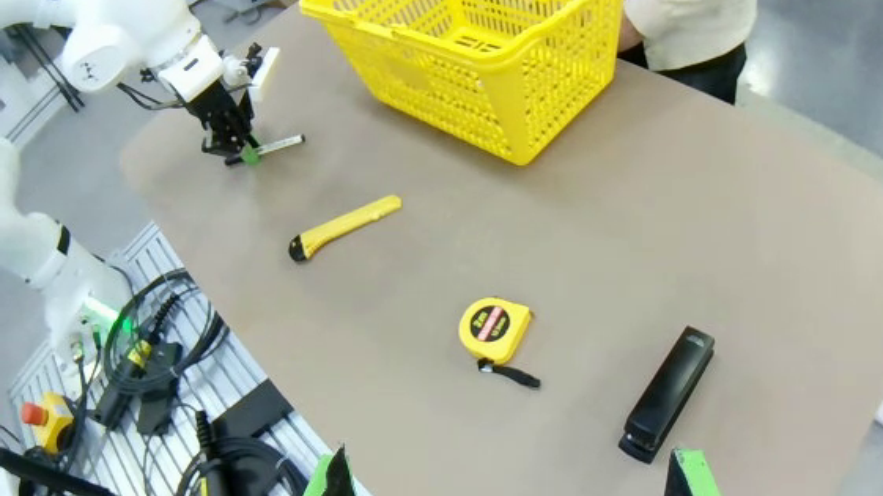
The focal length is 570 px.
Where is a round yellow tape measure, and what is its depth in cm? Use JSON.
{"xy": [495, 323], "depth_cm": 53.0}
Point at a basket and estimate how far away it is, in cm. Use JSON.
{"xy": [477, 24], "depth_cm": 79.1}
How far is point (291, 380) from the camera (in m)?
0.568
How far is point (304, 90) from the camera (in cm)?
83.7
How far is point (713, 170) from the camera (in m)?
0.597
